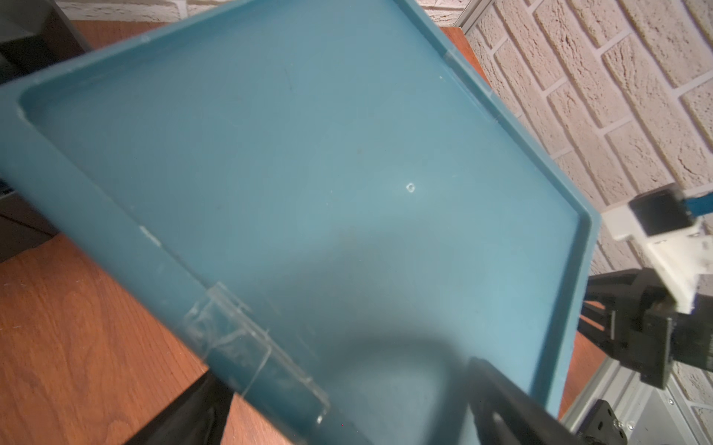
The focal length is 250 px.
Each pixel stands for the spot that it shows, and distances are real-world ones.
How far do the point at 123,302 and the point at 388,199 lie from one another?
0.282m

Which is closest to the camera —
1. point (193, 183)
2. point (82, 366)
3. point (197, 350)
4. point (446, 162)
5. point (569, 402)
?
point (197, 350)

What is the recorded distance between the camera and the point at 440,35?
16.5 centimetres

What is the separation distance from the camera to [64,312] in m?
0.226

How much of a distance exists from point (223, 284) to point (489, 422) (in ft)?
0.329

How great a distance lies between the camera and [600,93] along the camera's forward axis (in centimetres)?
44.2

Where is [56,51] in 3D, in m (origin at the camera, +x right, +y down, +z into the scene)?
(-0.162, -0.089, 0.136)

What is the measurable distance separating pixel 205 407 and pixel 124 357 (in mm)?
241

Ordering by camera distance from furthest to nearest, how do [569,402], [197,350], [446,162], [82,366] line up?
1. [569,402]
2. [82,366]
3. [446,162]
4. [197,350]

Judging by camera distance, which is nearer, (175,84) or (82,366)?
(175,84)

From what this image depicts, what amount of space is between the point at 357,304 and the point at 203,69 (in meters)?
0.110

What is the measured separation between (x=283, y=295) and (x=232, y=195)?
0.039 m

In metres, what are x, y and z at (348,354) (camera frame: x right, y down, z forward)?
(-0.002, 0.044, 0.090)

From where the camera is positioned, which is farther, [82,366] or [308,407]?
[82,366]

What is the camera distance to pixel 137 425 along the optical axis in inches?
8.84

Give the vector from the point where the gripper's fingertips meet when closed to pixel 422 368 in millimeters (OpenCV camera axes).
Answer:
(27, 3, 3)

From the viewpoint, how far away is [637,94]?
1.340 ft

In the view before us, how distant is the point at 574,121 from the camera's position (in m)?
0.482

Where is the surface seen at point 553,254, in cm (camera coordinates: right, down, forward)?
(11.5, 1.6, 14.2)

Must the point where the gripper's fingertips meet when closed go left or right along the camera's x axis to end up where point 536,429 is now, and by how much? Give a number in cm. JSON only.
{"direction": "right", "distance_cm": 4.9}

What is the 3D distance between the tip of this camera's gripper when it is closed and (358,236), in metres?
0.047

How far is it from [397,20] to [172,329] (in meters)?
0.194

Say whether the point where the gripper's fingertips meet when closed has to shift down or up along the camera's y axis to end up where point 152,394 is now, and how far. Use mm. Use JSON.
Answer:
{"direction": "down", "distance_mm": 98}

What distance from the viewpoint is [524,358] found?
0.376 feet

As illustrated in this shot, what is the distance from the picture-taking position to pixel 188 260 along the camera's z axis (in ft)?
0.262

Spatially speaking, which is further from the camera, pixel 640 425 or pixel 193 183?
pixel 640 425

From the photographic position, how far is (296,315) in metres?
0.087
